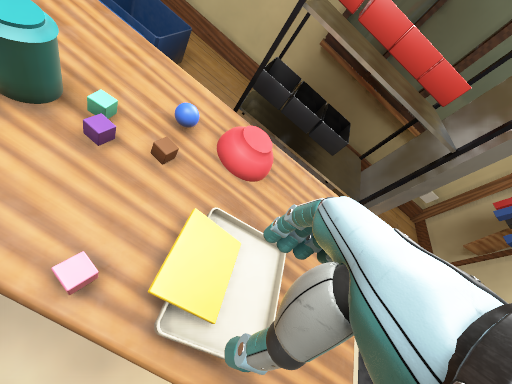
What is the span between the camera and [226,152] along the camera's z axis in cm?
57.1

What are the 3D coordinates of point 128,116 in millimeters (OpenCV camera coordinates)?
(-288, -171, 505)

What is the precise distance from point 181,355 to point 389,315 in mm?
386

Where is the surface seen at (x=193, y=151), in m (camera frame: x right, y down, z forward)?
(-0.155, -0.101, 0.555)

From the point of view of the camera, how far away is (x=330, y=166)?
1537 millimetres

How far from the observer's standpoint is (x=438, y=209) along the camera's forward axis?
8.249 ft

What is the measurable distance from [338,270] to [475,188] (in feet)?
10.291

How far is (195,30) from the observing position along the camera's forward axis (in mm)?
2185

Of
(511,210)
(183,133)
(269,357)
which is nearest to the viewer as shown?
(269,357)

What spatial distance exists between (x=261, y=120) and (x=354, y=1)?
0.680 m

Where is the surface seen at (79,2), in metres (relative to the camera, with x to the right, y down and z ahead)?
(-0.473, -0.508, 0.599)

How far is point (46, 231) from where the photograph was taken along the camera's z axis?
0.333 m

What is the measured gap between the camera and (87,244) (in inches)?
13.82

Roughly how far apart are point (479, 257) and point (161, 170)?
2694 millimetres

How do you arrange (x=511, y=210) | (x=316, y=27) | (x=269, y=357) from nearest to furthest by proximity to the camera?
(x=269, y=357)
(x=511, y=210)
(x=316, y=27)

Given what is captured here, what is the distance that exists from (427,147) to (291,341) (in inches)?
65.36

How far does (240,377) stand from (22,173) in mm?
481

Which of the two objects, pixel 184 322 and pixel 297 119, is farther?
pixel 297 119

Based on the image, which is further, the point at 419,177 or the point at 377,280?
the point at 419,177

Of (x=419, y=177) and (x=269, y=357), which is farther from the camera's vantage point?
(x=419, y=177)

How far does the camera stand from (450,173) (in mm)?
1140

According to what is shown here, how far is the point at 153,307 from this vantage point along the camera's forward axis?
356 millimetres

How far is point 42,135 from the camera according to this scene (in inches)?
15.48
